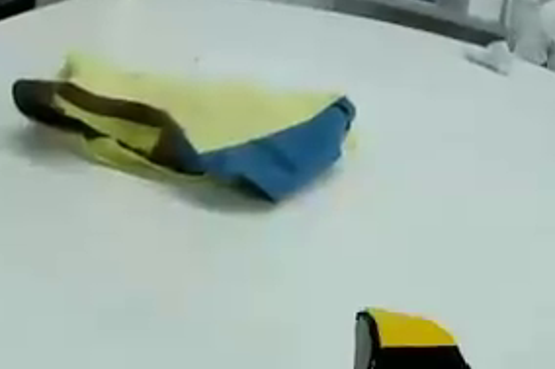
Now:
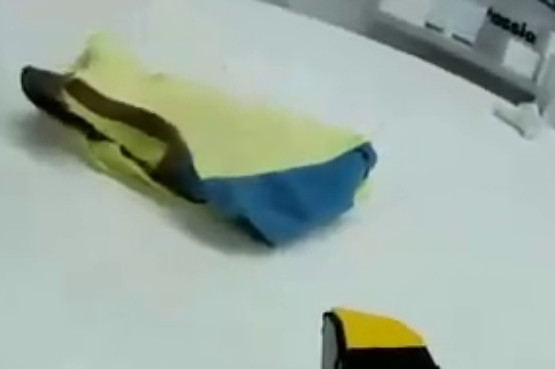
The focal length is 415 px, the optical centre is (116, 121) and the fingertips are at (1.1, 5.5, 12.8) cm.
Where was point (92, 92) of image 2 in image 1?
[84, 93]
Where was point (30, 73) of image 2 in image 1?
[22, 85]
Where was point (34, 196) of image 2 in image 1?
[42, 195]
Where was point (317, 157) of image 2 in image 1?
[300, 117]
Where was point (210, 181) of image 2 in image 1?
[206, 154]
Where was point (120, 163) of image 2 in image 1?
[118, 153]
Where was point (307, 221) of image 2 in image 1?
[301, 174]
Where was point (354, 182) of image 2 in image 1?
[339, 134]
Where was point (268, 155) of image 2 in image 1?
[254, 123]
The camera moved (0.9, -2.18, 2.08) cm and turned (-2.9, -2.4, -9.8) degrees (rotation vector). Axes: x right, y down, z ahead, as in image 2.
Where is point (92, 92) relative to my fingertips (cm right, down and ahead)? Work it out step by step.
In image 1: (84, 93)
Lens distortion: small
Corrected for the turn = (84, 93) rotated by (2.9, 2.4, 9.8) degrees = (108, 68)
Disparity in y = 68 - 92 = -24 px
Pixels from centre = 68 - 121 = -53 px
Depth = (focal length × move down - pixels from centre × move ahead) / disparity = (415 × (-2.18) - (-53) × 2.08) / (-24) = (-904.7 - (-110.24)) / (-24) = -794.46 / (-24) = 33.1 cm
Right of the camera = (x - centre x) × depth / focal length = (92 - 116) × 33.1 / 415 = -1.9 cm
Down from the camera = (y - centre y) × depth / focal length = (92 - 121) × 33.1 / 415 = -2.3 cm
From the fingertips = (right, down, depth) - fingertips = (-1.9, -2.3, 33.1) - (1.1, 5.5, 12.8) = (-3.0, -7.8, 20.3) cm
If I closed now, would that point be between the fingertips? no
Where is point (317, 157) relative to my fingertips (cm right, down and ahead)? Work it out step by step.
In image 1: (300, 117)
Lens distortion: significant, but it mostly cancels in the depth
Corrected for the turn = (300, 117) rotated by (2.9, 2.4, 9.8) degrees = (321, 129)
Disparity in y = 129 - 157 = -28 px
Pixels from centre = 129 - 121 = 8 px
Depth = (focal length × move down - pixels from centre × move ahead) / disparity = (415 × (-2.18) - 8 × 2.08) / (-28) = (-904.7 - 16.64) / (-28) = -921.34 / (-28) = 32.9 cm
Right of the camera ≈ 17.4 cm
Down from the camera ≈ 3.1 cm
From the fingertips = (right, down, depth) - fingertips = (17.4, 3.1, 32.9) - (1.1, 5.5, 12.8) = (16.3, -2.4, 20.1) cm
If I closed now, would that point be between the fingertips? no
